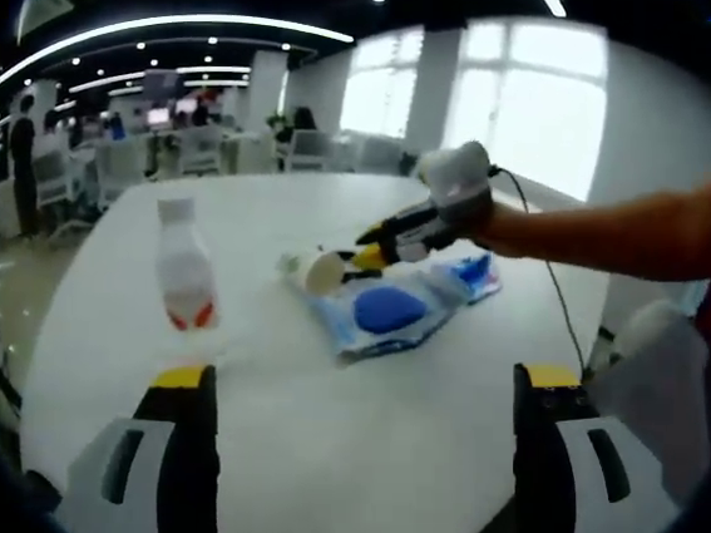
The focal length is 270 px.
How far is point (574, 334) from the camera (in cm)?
37.0
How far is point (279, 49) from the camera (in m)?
4.19
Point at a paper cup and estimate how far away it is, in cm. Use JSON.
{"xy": [315, 271], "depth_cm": 34.0}
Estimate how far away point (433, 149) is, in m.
2.94
